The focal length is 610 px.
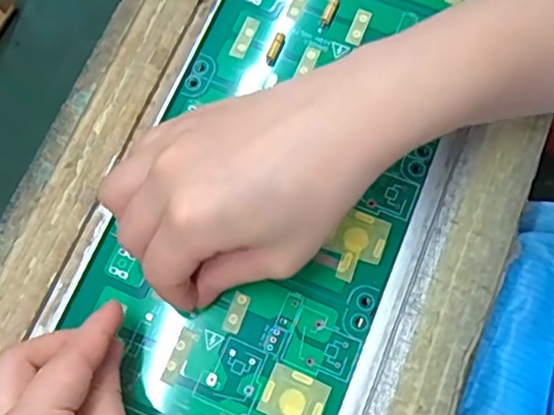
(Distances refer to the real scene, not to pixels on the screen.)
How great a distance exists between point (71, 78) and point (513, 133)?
22.8 cm

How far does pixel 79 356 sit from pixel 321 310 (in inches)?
4.64

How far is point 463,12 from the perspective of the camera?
26.8cm

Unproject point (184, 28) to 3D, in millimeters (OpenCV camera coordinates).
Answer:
(-50, -96, 328)

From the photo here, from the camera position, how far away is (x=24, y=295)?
281 mm

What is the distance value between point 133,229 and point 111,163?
0.064 metres

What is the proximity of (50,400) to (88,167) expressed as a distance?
13.0 centimetres

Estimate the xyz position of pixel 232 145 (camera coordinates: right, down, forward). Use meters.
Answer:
(-0.018, -0.024, 0.239)

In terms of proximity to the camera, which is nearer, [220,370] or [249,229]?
[249,229]

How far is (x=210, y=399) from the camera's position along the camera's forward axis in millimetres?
280

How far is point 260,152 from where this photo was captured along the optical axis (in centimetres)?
23.5

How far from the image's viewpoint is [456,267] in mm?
292

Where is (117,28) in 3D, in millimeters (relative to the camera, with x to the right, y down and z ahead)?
(-86, -96, 324)

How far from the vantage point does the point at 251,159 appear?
0.767ft

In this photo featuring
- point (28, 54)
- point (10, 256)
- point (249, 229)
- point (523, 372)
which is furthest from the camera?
point (523, 372)

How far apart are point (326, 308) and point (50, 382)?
0.134 meters

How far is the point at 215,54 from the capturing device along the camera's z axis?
0.336 m

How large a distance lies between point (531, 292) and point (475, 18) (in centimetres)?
24.3

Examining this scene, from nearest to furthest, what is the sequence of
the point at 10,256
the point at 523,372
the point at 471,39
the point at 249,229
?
the point at 249,229 → the point at 471,39 → the point at 10,256 → the point at 523,372

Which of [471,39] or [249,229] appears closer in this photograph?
[249,229]

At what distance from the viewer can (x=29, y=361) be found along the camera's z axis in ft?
0.780

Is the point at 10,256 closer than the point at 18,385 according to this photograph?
No

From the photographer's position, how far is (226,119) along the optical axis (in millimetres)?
249
